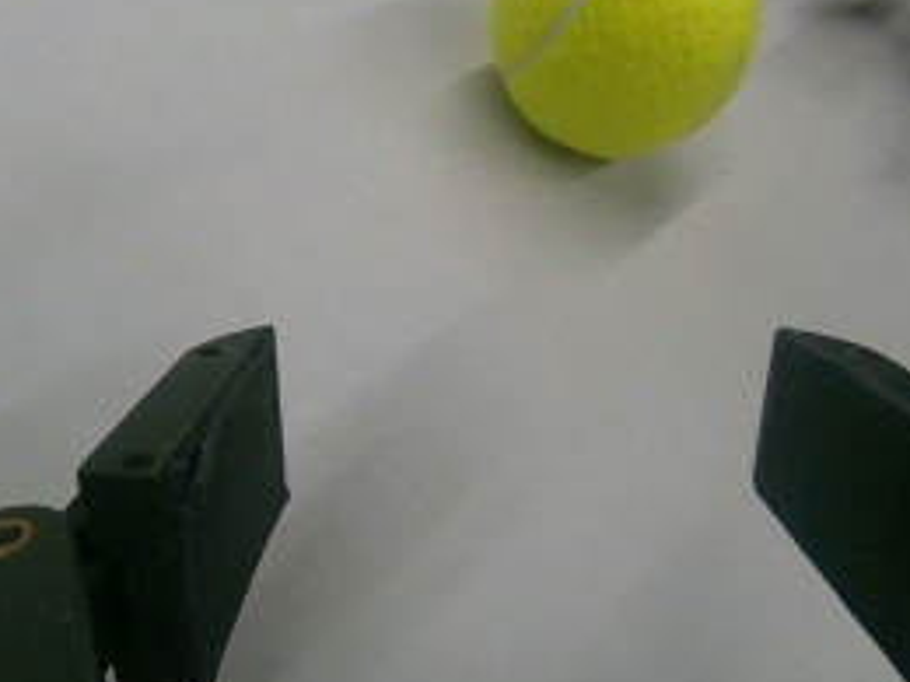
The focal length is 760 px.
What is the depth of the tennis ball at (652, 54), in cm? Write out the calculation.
Real span: about 6.1 cm
Edges: (495, 54), (750, 54)
Apparent span = 750 - 495 = 255 px
Depth = focal length * real span / apparent span = 760 * 6.1 / 255 = 18.2 cm
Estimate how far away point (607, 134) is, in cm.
18.8
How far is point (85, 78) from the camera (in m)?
0.171
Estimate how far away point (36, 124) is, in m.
0.161
